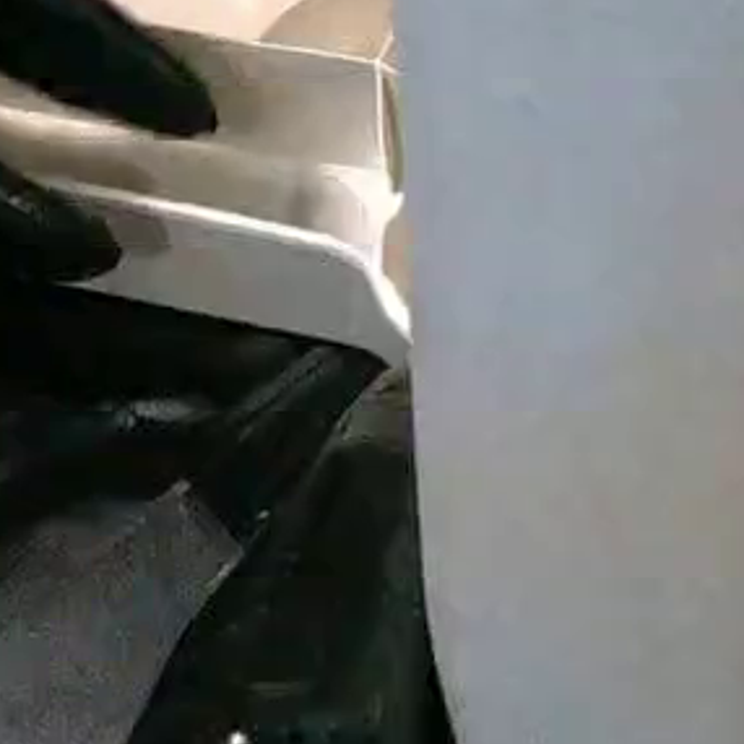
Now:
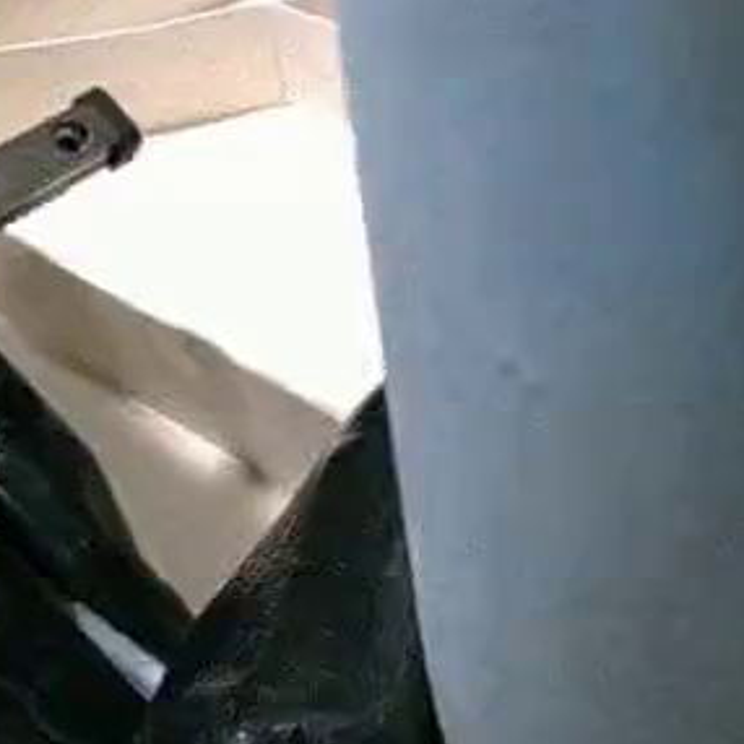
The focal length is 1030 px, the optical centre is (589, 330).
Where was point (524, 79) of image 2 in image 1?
out of view
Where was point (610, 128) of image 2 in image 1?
out of view
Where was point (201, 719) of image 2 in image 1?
on the gripper
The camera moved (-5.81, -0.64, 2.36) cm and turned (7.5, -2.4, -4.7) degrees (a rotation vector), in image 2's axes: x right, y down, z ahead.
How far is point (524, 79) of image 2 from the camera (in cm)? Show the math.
Same point in image 1: out of view, so can't triangulate
Depth by eye ≈ 4.6 cm
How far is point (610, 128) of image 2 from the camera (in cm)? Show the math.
Same point in image 1: out of view, so can't triangulate
Depth by eye ≈ 4.5 cm
